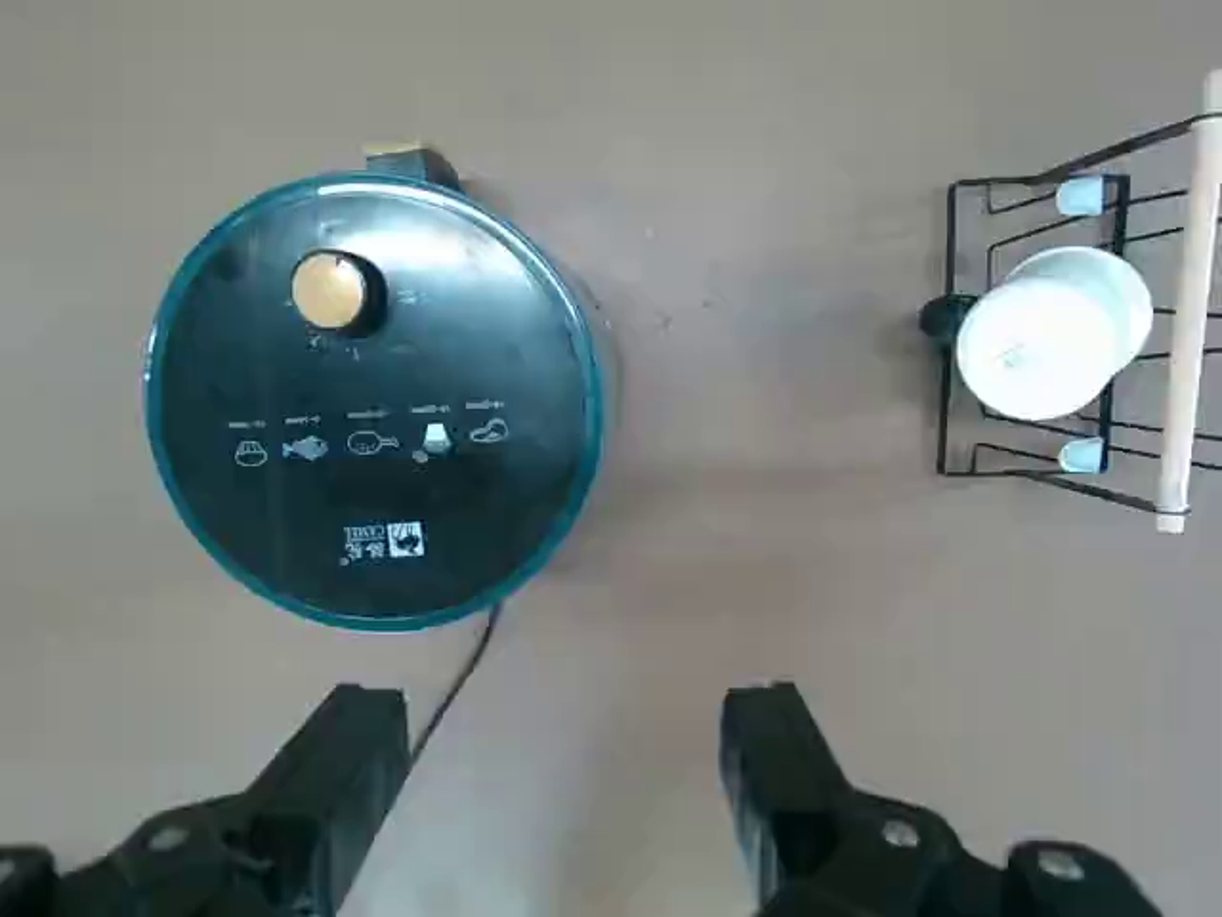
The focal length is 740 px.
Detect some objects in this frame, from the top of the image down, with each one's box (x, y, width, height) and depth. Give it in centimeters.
- black wire rack: [920, 117, 279, 395]; 51.1 cm
- white cup: [957, 246, 196, 174]; 42.8 cm

